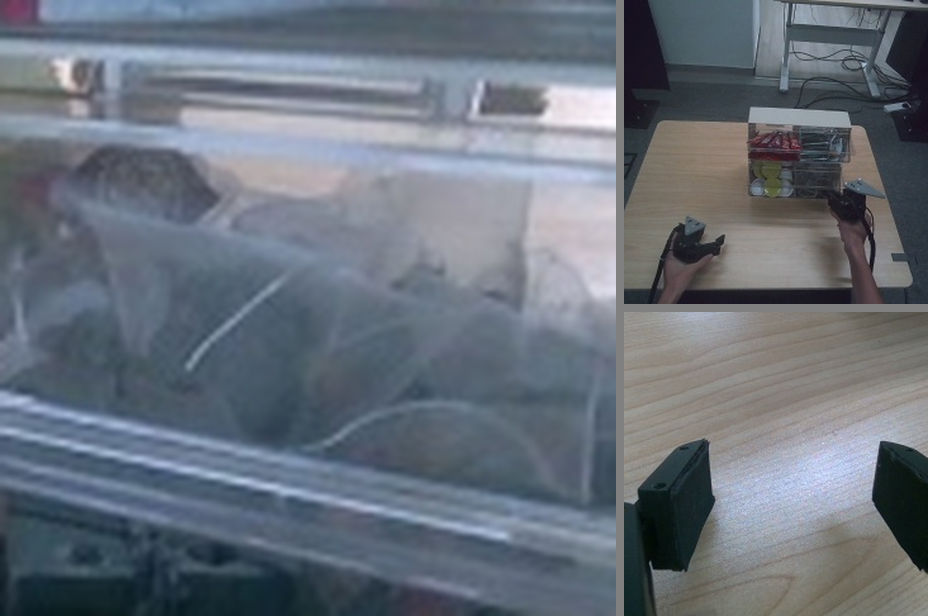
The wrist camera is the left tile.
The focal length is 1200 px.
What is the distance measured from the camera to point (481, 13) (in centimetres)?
13.9

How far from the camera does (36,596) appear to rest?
3.02 inches

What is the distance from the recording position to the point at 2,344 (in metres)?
0.184

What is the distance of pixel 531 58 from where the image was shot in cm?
13.6

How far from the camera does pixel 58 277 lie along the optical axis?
0.192m

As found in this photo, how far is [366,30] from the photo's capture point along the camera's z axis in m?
0.140

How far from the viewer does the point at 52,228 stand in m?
0.197

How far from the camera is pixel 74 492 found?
8.9 centimetres

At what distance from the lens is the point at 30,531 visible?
83 mm
